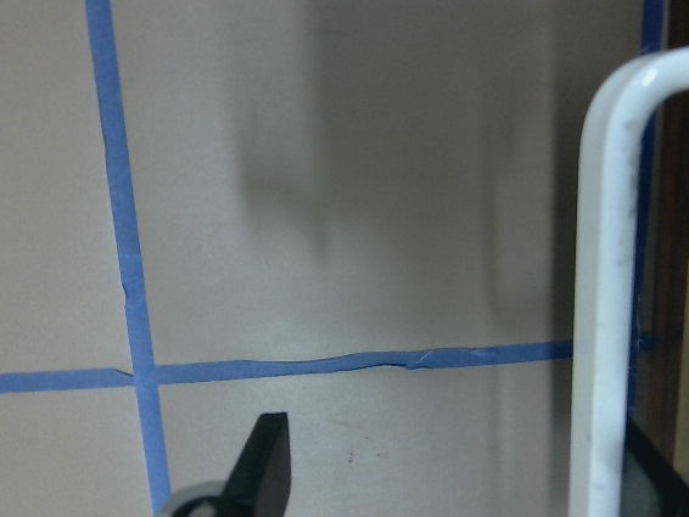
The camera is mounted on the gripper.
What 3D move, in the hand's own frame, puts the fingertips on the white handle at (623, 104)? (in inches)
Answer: Expressed in the hand's own frame, the displacement to the white handle at (623, 104) is 1.8 inches right, 3.5 inches up and 0.3 inches back.
